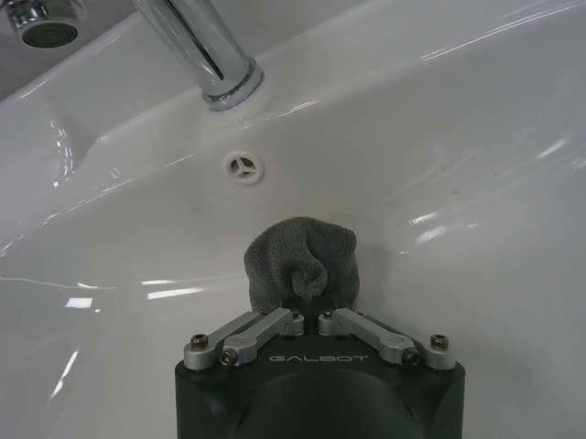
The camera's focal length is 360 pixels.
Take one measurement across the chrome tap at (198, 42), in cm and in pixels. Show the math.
Actual span ≈ 3.9 cm
Endpoints: (178, 57), (224, 24)
Span in the image = √((224 − 178)² + (57 − 24)²) = 57 px
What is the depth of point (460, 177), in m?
0.227
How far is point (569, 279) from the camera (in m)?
0.196
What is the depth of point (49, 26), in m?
0.130
